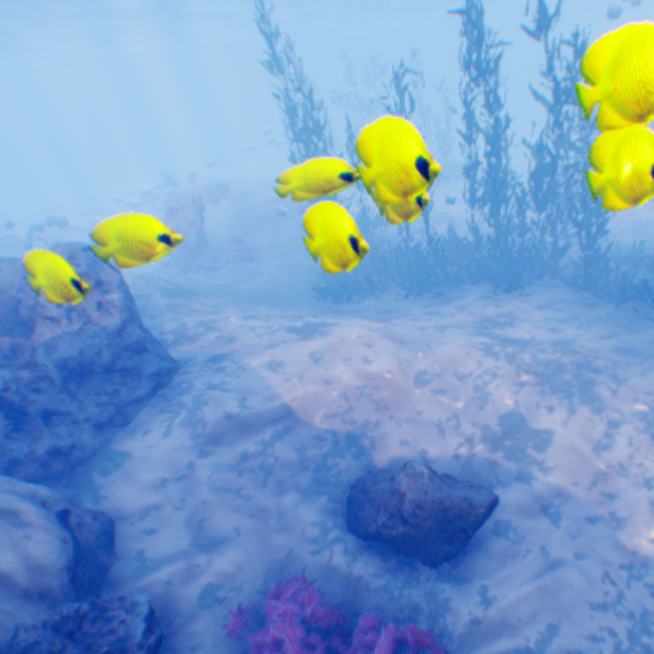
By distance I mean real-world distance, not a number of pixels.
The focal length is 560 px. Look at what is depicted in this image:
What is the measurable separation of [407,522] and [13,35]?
55.2 metres

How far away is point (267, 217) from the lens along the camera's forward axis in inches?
978

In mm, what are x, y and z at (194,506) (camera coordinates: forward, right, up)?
(9381, -2121, -3011)

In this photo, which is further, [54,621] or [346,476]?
[346,476]

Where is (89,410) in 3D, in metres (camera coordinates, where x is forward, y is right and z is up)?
(10.76, -4.16, -1.59)

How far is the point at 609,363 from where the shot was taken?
11074mm

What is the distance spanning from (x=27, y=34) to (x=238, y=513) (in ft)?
173

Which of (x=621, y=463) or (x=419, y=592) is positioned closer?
(x=419, y=592)

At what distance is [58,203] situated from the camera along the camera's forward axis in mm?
58585

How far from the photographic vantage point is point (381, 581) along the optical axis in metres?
8.38

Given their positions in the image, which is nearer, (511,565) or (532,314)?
(511,565)

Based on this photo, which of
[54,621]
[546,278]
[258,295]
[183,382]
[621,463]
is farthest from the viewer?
[258,295]

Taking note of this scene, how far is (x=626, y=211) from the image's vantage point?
2237 centimetres

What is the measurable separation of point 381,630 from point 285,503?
266 cm

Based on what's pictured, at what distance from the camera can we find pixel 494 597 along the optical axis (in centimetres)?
781

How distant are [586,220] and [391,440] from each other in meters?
8.12

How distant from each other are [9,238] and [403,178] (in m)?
31.3

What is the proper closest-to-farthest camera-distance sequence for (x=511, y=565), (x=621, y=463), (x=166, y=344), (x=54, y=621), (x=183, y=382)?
1. (x=54, y=621)
2. (x=511, y=565)
3. (x=621, y=463)
4. (x=183, y=382)
5. (x=166, y=344)

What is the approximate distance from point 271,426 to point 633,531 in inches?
260

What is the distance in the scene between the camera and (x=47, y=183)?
8562 cm

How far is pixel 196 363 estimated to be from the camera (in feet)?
41.0

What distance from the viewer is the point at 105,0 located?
40.9 meters

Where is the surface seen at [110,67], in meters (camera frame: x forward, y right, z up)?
(83.48, -27.30, 33.31)
